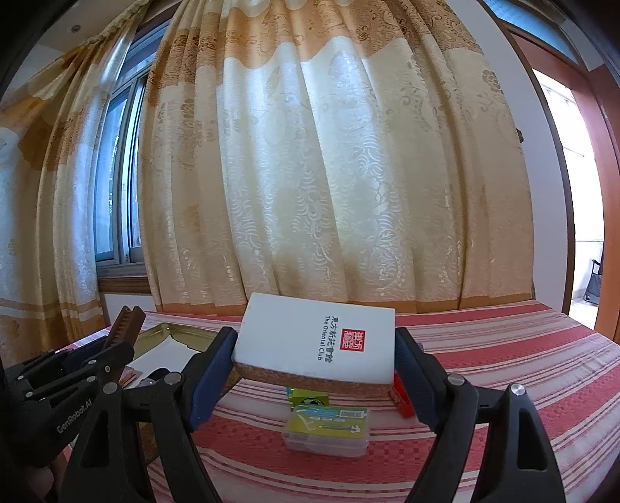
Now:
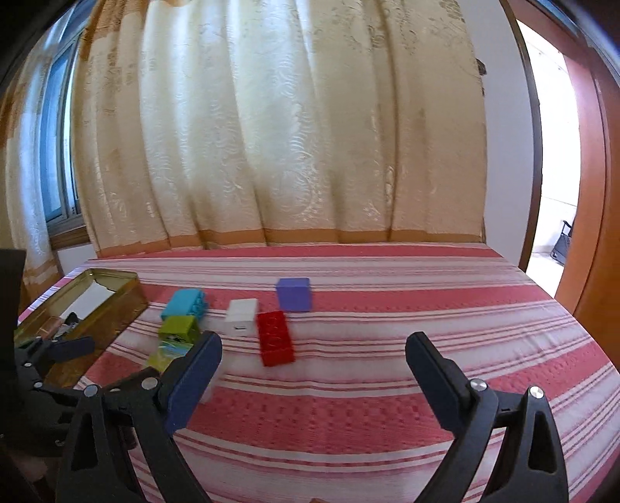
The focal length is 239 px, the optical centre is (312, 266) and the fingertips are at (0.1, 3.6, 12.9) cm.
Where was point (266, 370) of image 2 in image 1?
[405, 421]
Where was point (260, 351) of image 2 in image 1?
[396, 406]
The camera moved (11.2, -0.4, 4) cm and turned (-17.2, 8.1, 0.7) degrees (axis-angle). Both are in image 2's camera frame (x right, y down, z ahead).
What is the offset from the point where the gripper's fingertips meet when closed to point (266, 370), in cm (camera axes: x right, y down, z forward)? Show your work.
Match in image 1: (405, 421)
Lens distortion: too large to triangulate
Depth by eye ≈ 21.0 cm
Right of the camera ≈ -4.4 cm
Down from the camera ≈ 9.9 cm
From the fingertips = (right, down, depth) - fingertips = (-4.4, 9.9, 21.0) - (0.1, 3.6, 12.9) = (-4.5, 6.3, 8.1) cm
Between the fingers? no
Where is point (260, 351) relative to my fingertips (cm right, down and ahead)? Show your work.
Match in image 1: (396, 406)
Lens distortion: too large to triangulate
Depth by eye ≈ 20.7 cm
Right of the camera ≈ -4.8 cm
Down from the camera ≈ 7.8 cm
From the fingertips = (right, down, depth) - fingertips = (-4.8, 7.8, 20.7) - (0.1, 3.6, 12.9) = (-4.9, 4.2, 7.8) cm
Between the fingers? no
